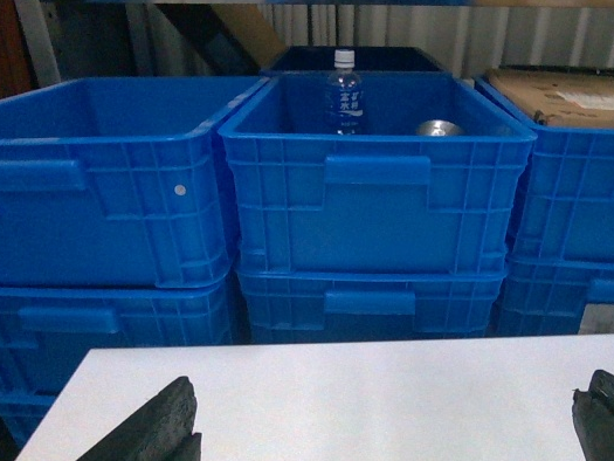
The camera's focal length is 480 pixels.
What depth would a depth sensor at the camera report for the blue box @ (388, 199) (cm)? It's about 49 centimeters away.
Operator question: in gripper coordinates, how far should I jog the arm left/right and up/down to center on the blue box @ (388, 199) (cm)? Move the gripper 3 centimeters to the right and 11 centimeters down.
